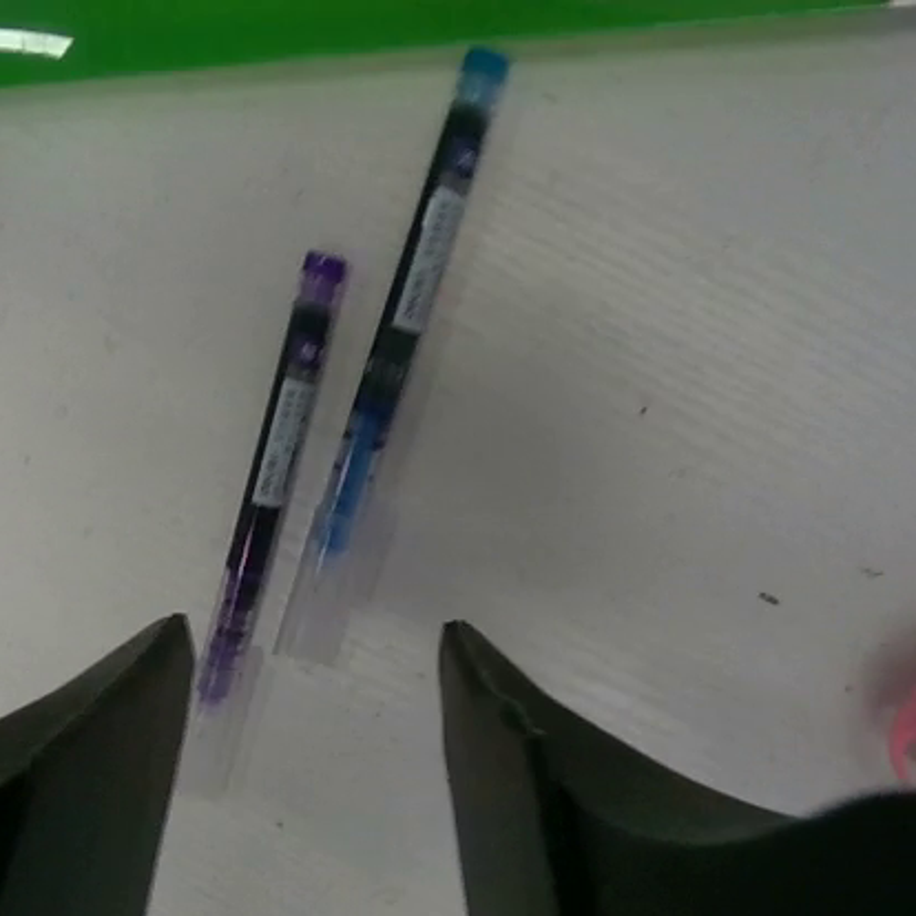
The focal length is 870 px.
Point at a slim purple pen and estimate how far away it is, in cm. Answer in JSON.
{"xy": [321, 275], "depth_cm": 19.6}
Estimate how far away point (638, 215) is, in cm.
18.3
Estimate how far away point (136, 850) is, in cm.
11.1
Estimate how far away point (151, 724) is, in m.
0.119
